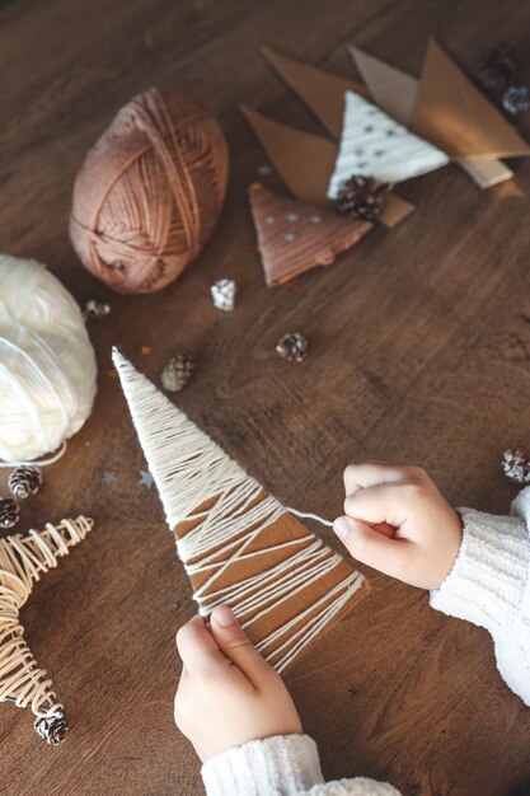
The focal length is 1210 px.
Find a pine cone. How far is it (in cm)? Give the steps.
Pixel: (361, 197)
Endpoints: (334, 202), (387, 192)
Span in pixels = √((387 − 334)² + (202 − 192)²) = 54 px
Real span ≈ 3.6 cm
Depth = focal length × real span / span in pixels = 1210 × 3.6 / 54 = 80.7 cm
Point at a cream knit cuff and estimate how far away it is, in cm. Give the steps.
Pixel: (487, 571)
Endpoints: (474, 623), (501, 516)
Span in pixels = √((501 − 474)² + (623 − 516)²) = 110 px
Real span ≈ 6.2 cm
Depth = focal length × real span / span in pixels = 1210 × 6.2 / 110 = 68.2 cm
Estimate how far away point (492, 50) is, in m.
0.875
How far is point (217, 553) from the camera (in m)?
0.669
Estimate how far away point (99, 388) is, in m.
0.782
